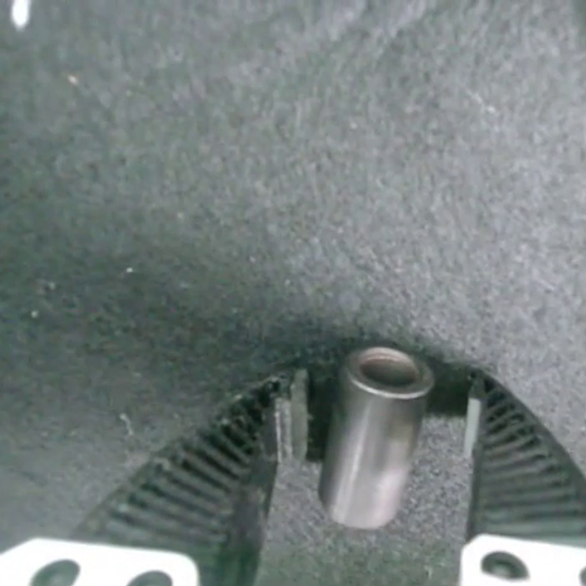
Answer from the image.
**Question:** What depth does the camera see the sleeve at [374, 441] at?
**Answer:** 12.4 centimetres

**Question:** How long is the sleeve at [374, 441] in actual size?
**Answer:** 4.5 centimetres

**Question:** Would the sleeve at [374, 441] go between two walls 5 centimetres apart? Write 1 for yes and 0 for no.
**Answer:** 1

